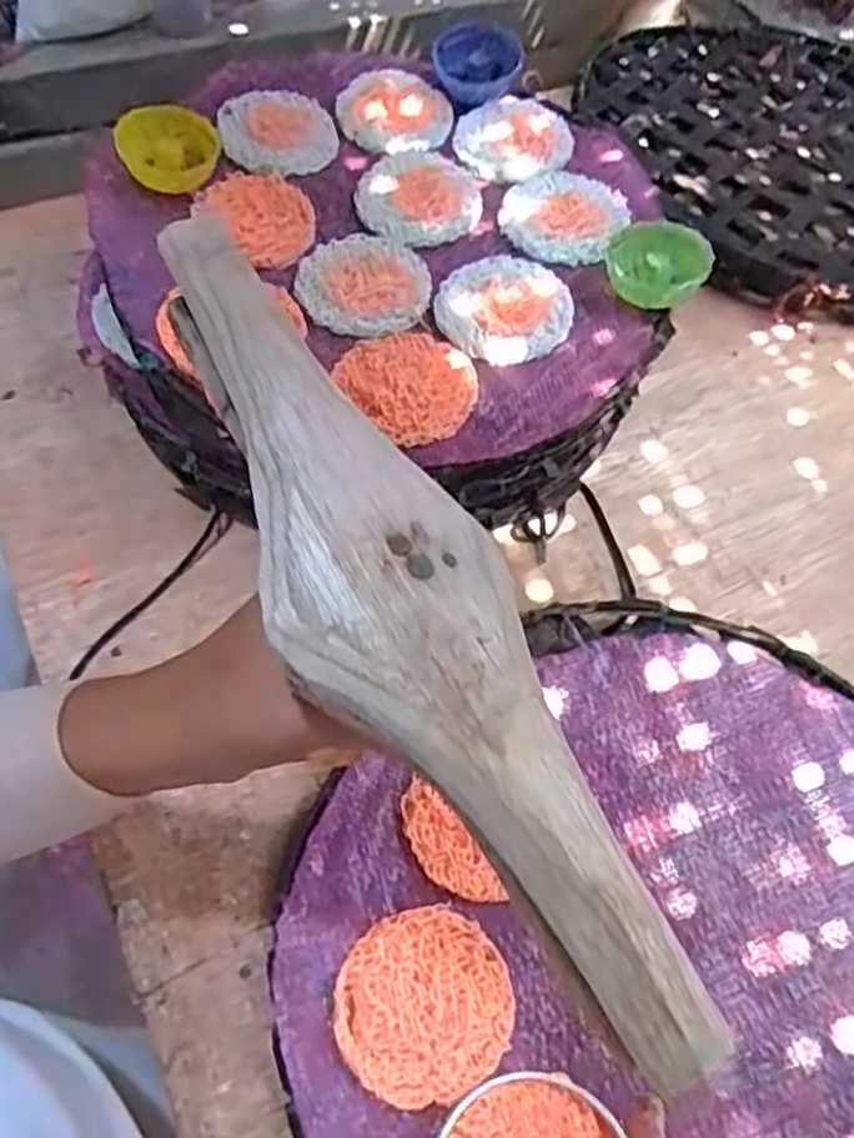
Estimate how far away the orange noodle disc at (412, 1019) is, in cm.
37.5
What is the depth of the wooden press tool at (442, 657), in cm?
23.8
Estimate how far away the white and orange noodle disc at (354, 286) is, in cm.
50.8
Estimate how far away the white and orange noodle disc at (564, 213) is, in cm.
54.6
